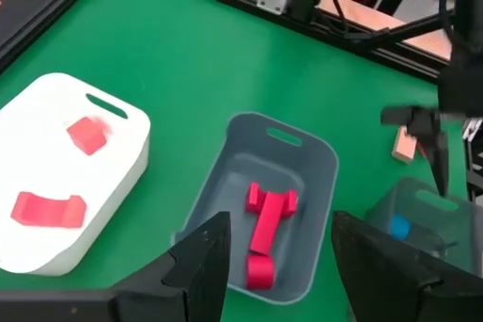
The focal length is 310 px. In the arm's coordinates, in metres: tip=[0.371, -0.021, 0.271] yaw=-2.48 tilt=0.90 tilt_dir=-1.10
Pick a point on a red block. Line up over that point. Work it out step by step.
Red block: pixel (38, 211)
Where the gripper would land: (205, 309)
Error right in the picture ≈ -0.189 m
Error up in the picture ≈ 0.088 m
Picture right, in the arm's axes = (cos(yaw), sin(yaw)) = (cos(-2.48), sin(-2.48)) = (-0.789, -0.614)
Picture up, in the arm's axes = (-sin(yaw), cos(yaw)) = (0.614, -0.789)
Move = error right × picture right + error up × picture up = -0.189 × (-0.789, -0.614) + 0.088 × (0.614, -0.789) = (0.203, 0.047) m
Target = tip + move = (0.371, -0.021) + (0.203, 0.047) = (0.574, 0.026) m
Distance to move = √(0.203² + 0.047²) = 0.208 m
Lined up already (within 0.02 m)? 0.208 ≥ 0.02, so no
